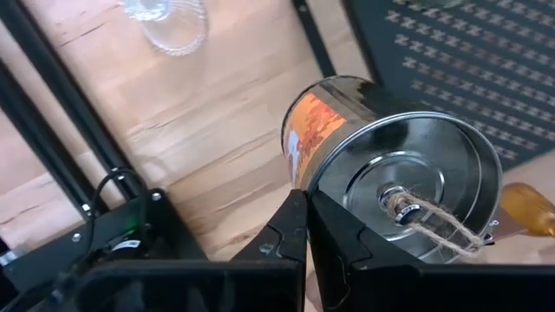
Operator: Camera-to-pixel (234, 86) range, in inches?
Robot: approx. 12.6 inches
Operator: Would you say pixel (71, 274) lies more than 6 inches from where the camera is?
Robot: yes
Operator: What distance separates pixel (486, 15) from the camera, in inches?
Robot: approx. 7.4 inches
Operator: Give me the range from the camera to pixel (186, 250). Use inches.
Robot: approx. 13.4 inches
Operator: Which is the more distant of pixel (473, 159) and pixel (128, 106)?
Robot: pixel (128, 106)
